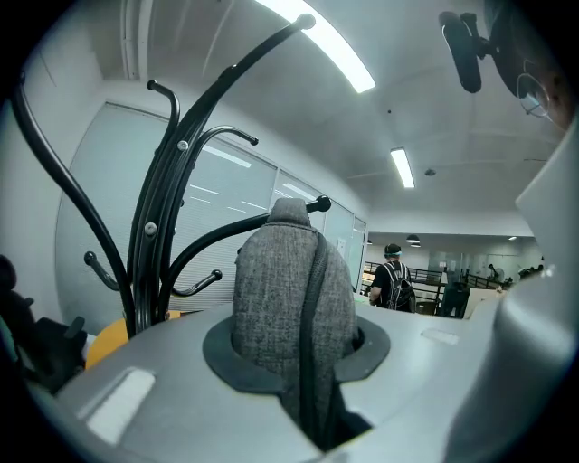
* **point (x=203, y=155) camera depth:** 1069 mm
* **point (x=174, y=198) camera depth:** 119 mm
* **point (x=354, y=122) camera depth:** 1680 mm
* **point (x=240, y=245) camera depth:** 1320 mm
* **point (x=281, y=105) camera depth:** 1546 mm
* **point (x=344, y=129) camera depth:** 1853 mm
